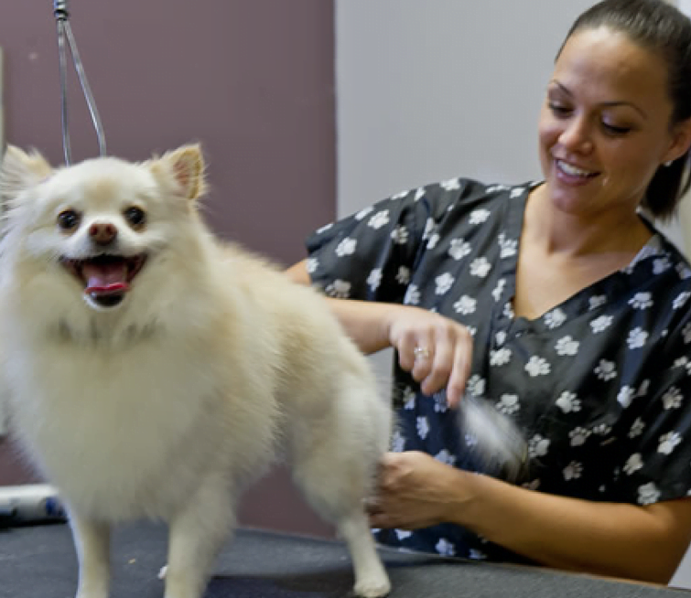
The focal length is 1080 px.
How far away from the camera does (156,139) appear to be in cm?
240

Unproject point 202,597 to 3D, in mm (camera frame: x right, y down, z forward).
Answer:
(-151, 315, 1144)

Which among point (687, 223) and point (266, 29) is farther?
point (266, 29)

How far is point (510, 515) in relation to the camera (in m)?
1.35

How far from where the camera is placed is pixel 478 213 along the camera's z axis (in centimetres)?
162

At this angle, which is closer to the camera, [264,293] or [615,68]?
[264,293]

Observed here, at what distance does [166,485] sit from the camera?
999 millimetres

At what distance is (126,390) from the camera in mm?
971

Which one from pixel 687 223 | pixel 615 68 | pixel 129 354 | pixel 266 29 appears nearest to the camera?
pixel 129 354

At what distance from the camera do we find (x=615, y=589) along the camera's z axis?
1160 millimetres

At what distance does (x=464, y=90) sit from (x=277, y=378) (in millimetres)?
1590

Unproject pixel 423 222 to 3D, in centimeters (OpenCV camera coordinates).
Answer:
(12, -11, 162)

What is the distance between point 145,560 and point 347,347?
424 millimetres

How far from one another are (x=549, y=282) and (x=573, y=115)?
0.24 metres

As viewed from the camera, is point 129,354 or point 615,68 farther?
point 615,68

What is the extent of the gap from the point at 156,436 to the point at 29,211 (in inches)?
9.1

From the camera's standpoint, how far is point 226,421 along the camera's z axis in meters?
1.03

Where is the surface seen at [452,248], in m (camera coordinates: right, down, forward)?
(0.16, -0.07, 1.59)

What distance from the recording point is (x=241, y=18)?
8.44 feet

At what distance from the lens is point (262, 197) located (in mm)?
2621

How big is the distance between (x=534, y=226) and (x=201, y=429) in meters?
0.75

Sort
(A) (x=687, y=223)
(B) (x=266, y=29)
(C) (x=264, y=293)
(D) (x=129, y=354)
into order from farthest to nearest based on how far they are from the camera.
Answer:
1. (B) (x=266, y=29)
2. (A) (x=687, y=223)
3. (C) (x=264, y=293)
4. (D) (x=129, y=354)

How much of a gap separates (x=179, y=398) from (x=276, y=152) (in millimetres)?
1734
